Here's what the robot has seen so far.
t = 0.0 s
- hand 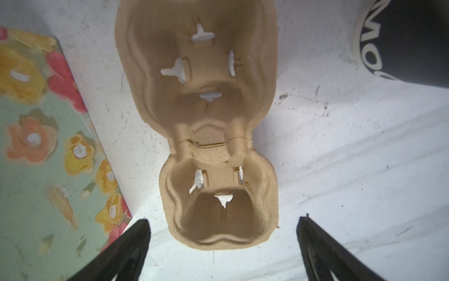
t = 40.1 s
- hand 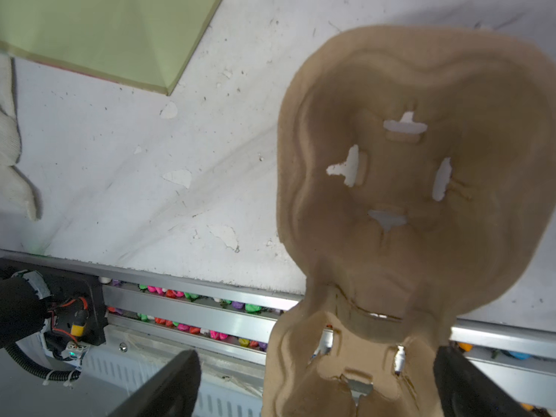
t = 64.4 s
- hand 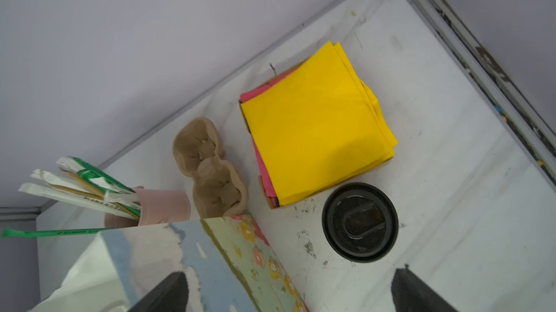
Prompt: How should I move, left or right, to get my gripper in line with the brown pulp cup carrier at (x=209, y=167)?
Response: Left

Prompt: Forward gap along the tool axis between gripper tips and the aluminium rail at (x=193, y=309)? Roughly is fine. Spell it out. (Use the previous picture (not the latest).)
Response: Four inches

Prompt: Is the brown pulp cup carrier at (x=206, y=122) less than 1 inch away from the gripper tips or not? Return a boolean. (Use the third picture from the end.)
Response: False

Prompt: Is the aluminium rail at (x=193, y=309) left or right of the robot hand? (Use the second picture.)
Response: Left

